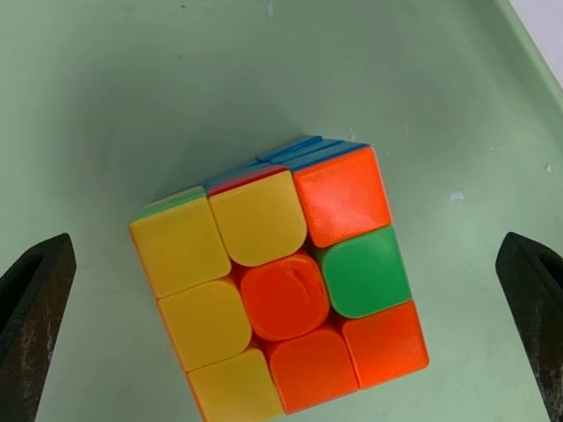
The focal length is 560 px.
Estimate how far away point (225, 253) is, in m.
0.123
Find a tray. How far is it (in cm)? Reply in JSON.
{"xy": [77, 85], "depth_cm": 16.5}
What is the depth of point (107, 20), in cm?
16.1
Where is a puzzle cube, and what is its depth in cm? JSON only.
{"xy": [267, 247], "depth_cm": 12.3}
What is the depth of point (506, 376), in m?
0.198
